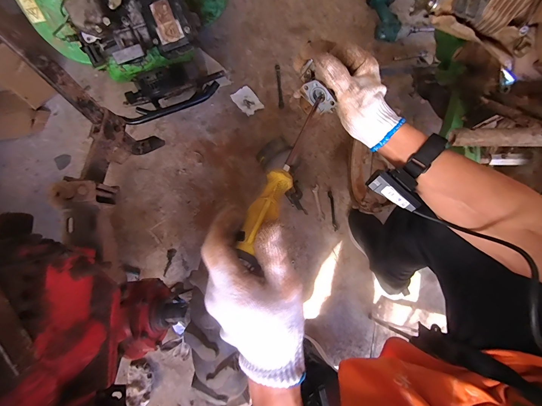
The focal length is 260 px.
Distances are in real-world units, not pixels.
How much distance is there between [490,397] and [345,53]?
512 millimetres

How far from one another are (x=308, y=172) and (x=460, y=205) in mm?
609

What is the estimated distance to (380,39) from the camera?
3.485 feet

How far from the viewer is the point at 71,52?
0.883m

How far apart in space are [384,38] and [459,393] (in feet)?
3.844

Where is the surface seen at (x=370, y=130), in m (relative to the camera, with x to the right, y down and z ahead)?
(0.138, -0.101, 0.363)

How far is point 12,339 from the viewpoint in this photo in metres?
0.312

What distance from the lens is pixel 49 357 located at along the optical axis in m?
0.360

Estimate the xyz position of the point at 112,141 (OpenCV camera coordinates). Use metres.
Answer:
(-0.342, -0.132, 0.565)

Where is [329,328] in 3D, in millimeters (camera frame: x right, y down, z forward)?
(175, 377, 785)

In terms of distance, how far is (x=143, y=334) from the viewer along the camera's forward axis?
59.2 centimetres

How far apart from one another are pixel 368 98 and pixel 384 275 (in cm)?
53.5

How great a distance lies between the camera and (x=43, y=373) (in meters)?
0.350

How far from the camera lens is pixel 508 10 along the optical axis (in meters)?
0.385

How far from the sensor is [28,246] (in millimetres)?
351

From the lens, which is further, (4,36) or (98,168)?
(98,168)

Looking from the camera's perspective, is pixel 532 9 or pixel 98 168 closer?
pixel 532 9

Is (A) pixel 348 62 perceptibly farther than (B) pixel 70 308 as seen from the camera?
No

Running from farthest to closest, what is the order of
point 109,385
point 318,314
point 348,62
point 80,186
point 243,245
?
point 318,314 → point 80,186 → point 109,385 → point 348,62 → point 243,245

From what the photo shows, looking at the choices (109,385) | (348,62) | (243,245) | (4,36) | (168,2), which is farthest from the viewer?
(168,2)

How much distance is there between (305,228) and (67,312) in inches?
25.34

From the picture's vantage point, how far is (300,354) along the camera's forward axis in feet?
0.818

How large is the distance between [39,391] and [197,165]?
2.367 feet
